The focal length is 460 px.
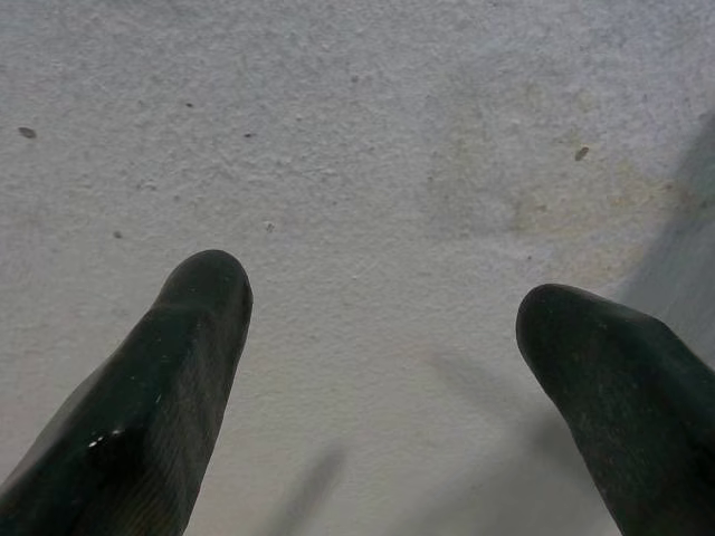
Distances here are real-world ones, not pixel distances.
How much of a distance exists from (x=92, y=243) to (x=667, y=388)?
0.143 metres

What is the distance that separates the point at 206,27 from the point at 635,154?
4.91 inches

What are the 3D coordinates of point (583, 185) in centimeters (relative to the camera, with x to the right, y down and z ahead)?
(7.0, -2.4, 14.2)

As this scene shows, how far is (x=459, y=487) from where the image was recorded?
0.248m

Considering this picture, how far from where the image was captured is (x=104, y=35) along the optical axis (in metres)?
0.103

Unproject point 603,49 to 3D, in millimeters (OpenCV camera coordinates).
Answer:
(63, -55, 117)

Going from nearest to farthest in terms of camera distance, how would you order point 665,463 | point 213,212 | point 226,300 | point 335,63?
point 665,463 < point 226,300 < point 335,63 < point 213,212

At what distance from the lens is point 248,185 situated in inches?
5.07

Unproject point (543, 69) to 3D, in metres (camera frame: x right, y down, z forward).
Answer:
(0.048, -0.051, 0.119)

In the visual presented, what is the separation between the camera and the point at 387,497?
0.808 ft

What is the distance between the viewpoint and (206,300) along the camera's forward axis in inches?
3.11

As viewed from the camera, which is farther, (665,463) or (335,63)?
(335,63)

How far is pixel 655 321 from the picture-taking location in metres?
0.074

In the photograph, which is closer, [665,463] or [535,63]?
[665,463]

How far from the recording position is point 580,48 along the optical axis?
0.116 m

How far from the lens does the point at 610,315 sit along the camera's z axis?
77 millimetres

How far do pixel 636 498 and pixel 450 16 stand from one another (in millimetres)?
105

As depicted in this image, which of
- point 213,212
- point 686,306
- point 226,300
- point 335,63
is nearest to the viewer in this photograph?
point 226,300

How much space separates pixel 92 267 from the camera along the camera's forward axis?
13.9 cm

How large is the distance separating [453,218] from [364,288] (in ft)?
0.126

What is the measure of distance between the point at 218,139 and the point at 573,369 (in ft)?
0.327

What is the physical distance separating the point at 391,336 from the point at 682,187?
10.9cm

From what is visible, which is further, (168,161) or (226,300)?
(168,161)
